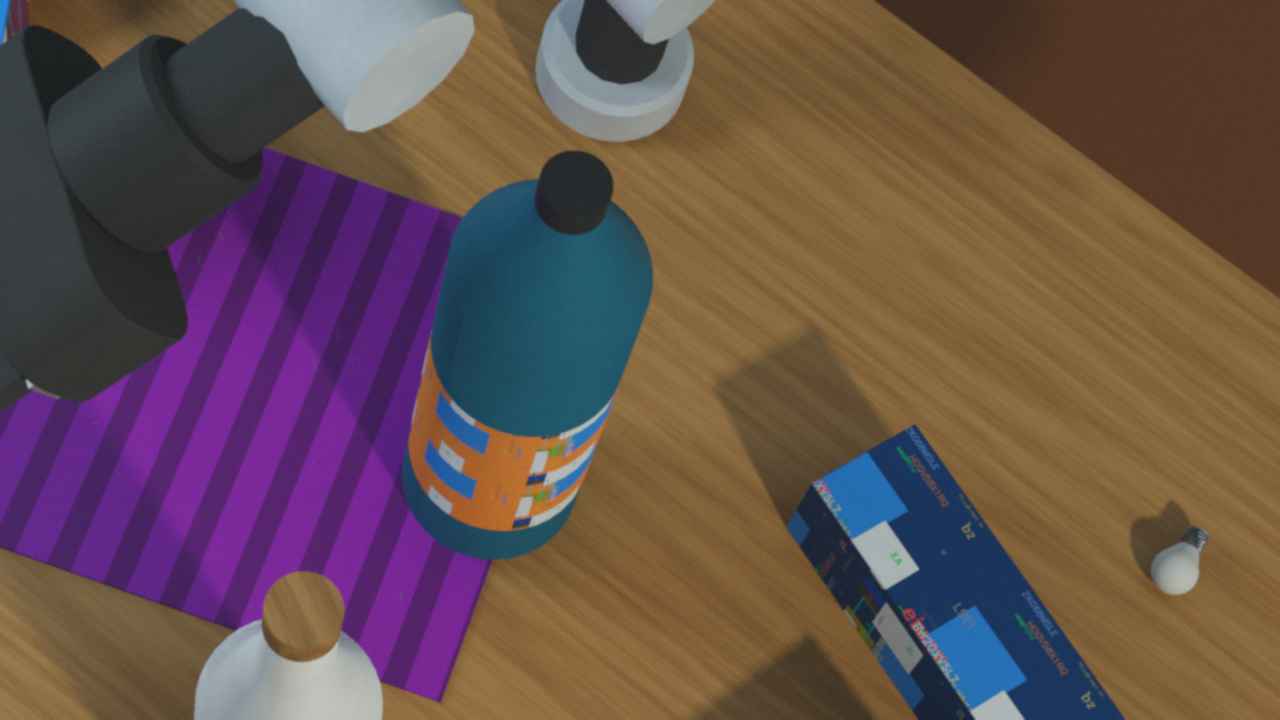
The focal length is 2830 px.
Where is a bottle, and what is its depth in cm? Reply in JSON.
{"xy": [524, 359], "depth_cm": 117.9}
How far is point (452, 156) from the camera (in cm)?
148.2
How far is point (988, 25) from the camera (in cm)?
244.4
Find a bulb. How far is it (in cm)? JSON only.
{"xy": [1180, 563], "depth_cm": 142.4}
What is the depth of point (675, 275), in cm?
147.4
